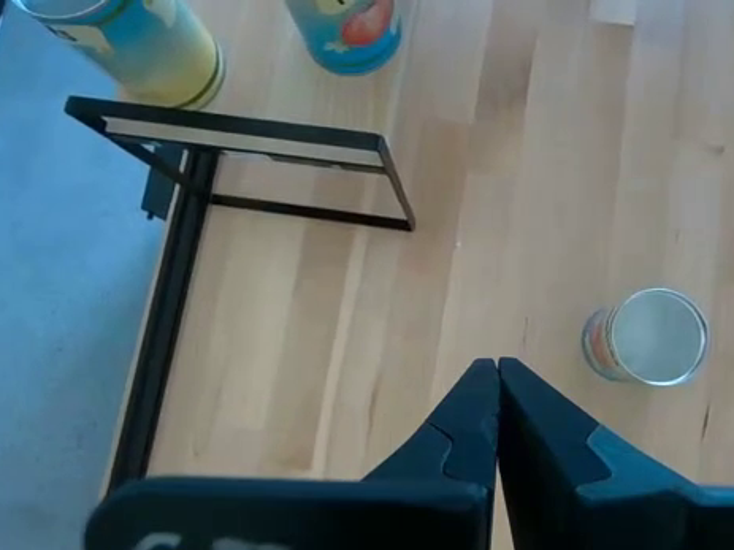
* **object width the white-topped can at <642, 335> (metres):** 0.065
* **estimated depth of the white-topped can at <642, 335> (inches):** 14.2
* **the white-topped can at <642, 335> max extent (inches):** 3.9
